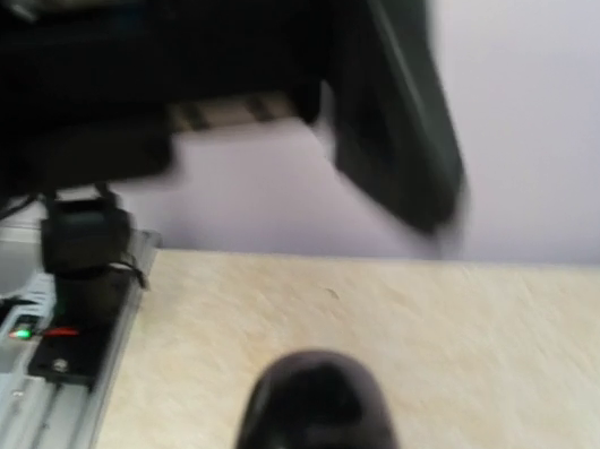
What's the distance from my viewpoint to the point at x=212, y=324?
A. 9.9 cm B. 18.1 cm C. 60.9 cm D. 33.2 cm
C. 60.9 cm
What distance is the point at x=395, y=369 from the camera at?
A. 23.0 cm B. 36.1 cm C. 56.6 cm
C. 56.6 cm
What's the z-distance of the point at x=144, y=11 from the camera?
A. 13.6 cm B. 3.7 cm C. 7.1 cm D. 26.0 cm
A. 13.6 cm
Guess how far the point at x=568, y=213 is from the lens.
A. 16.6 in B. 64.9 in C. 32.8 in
C. 32.8 in
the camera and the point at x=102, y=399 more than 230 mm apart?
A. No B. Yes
B. Yes
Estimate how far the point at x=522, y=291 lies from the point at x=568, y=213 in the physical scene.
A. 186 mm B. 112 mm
A. 186 mm
